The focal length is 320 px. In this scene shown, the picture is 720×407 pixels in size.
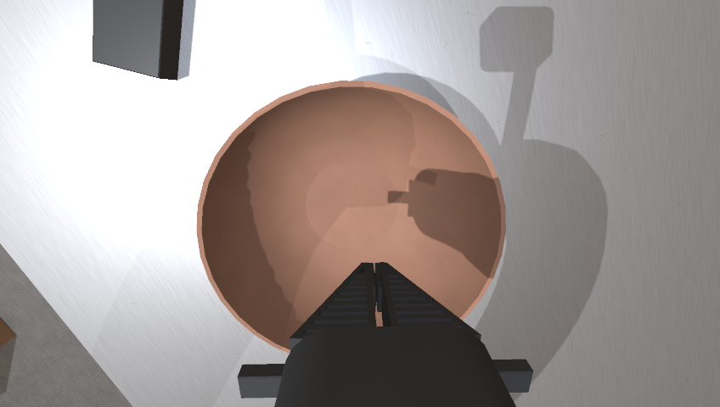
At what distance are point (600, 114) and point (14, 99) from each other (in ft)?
1.448

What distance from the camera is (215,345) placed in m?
0.309

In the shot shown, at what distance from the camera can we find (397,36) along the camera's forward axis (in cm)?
23.1

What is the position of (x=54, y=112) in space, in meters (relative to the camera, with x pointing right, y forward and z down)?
(-0.226, 0.238, -0.067)

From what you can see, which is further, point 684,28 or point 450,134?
point 684,28

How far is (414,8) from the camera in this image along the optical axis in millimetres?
226

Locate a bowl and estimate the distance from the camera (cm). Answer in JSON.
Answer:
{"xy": [347, 204], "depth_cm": 26.6}

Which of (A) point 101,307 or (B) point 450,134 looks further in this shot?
(A) point 101,307

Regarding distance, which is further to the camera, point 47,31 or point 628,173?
point 628,173

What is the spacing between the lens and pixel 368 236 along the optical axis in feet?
0.903

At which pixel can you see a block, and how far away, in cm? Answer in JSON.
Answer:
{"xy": [138, 36], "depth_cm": 20.3}

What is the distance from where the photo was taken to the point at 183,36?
226mm

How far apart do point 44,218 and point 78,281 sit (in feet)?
0.197

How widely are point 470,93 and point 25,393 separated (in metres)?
1.904

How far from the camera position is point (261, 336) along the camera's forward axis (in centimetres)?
21.7

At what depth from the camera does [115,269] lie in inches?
11.02

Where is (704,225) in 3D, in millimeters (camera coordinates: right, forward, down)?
(309, 289, 19)

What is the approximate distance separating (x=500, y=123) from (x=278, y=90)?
173 millimetres

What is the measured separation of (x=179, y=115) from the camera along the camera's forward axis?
242 mm
